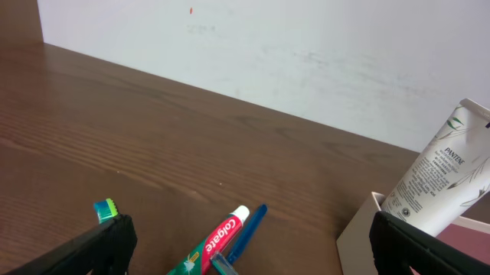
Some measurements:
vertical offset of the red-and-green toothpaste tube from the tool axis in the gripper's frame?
Down 13.6 cm.
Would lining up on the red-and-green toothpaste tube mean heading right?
No.
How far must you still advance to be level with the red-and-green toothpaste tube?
9.4 cm.
